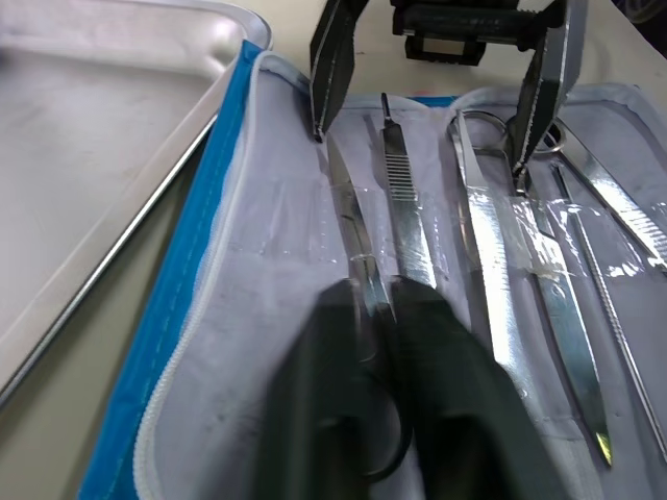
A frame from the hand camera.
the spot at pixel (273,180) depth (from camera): 124 mm.
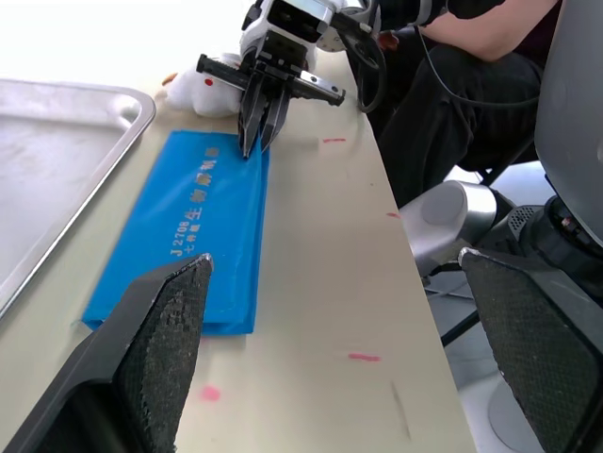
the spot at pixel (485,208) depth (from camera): 426 mm.
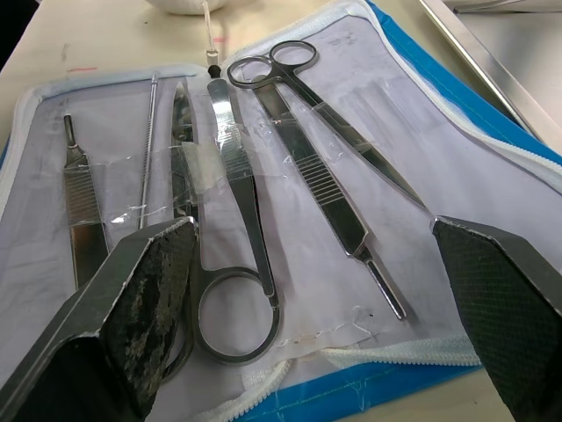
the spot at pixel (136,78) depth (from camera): 163 mm.
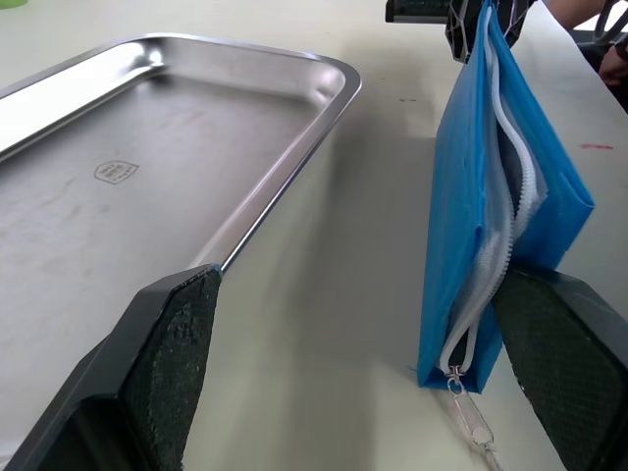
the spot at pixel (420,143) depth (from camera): 248 mm.
